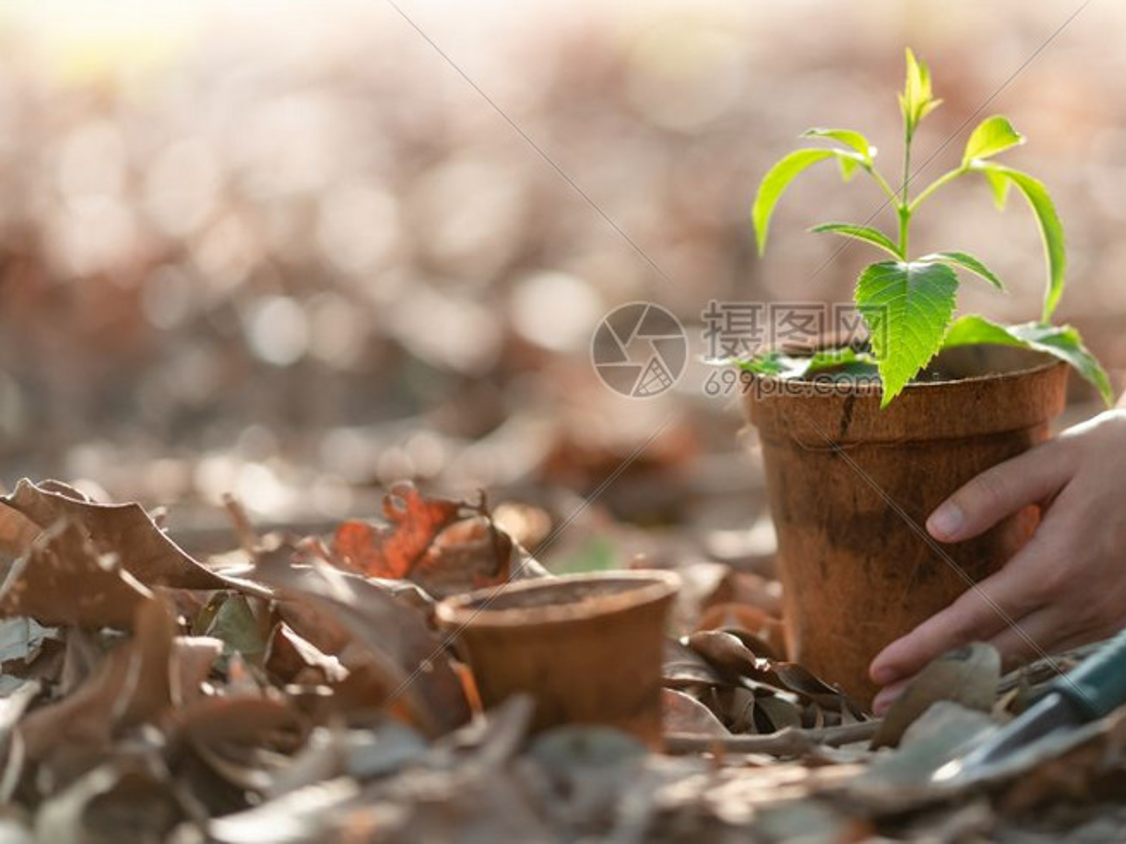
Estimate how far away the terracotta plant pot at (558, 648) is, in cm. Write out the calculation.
Edge pixels: (436, 615), (672, 615)
Actual span ≈ 8.5 cm
Span in the image = 672 - 436 = 236 px
Focal length ≈ 5860 px
Distance = focal length * actual span / span in the image = 5860 * 8.5 / 236 = 211.1 cm
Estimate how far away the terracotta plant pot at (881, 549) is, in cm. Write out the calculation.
Edge pixels: (867, 382), (867, 707)
Actual span ≈ 12.4 cm
Span in the image = 707 - 382 = 325 px
Distance = focal length * actual span / span in the image = 5860 * 12.4 / 325 = 223.6 cm
